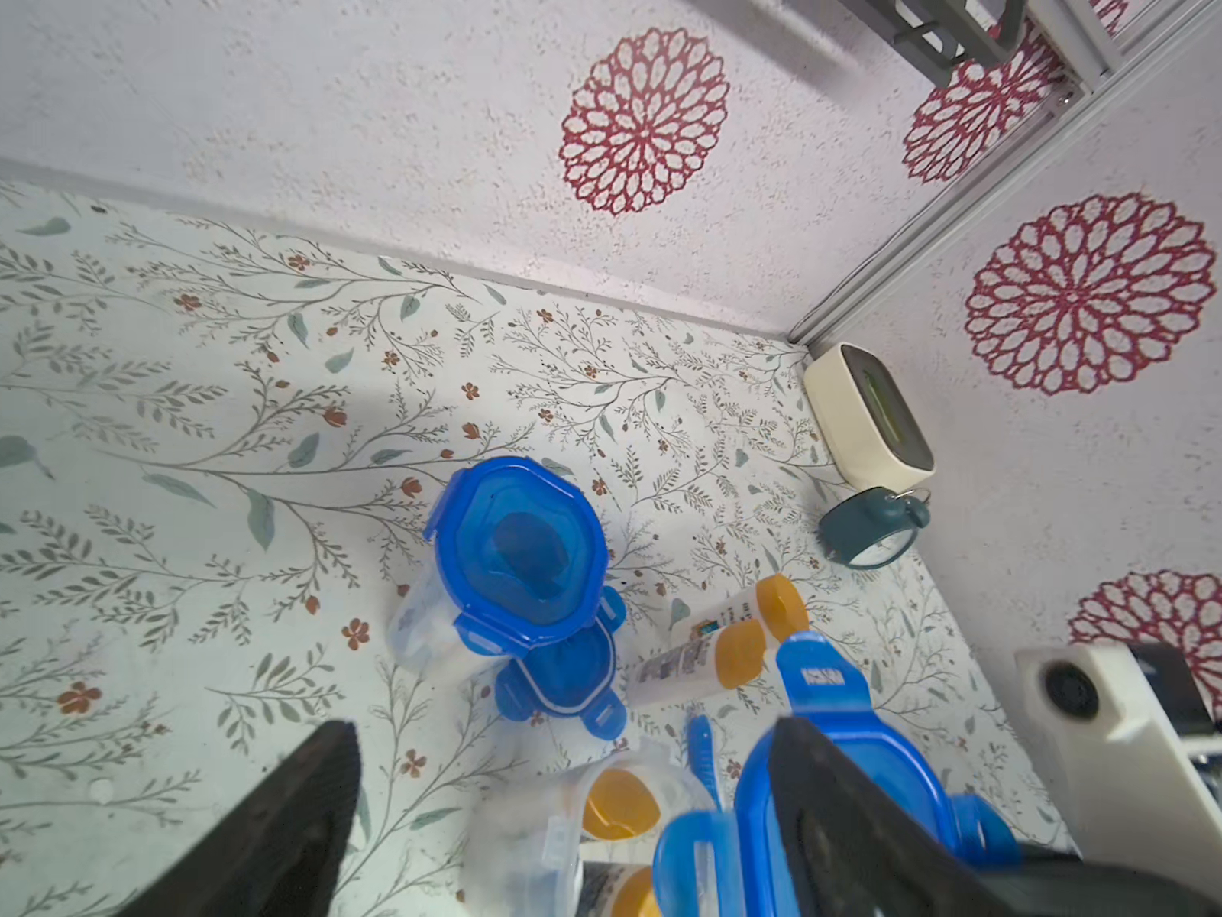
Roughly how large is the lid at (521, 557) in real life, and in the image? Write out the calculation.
Physical size: about 8.5 cm
Edges: (488, 460), (551, 643)
Size in the image = sqrt((551 - 488)^2 + (643 - 460)^2) = 194 px
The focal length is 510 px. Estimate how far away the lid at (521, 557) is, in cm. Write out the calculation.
Depth = focal length * physical size / size in the image = 510 * 8.5 / 194 = 22.3 cm
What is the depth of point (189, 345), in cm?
35.1
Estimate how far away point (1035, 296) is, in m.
0.63
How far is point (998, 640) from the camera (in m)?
0.64
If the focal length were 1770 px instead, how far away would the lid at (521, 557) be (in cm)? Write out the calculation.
Depth = focal length * physical size / size in the image = 1770 * 8.5 / 194 = 77.6 cm
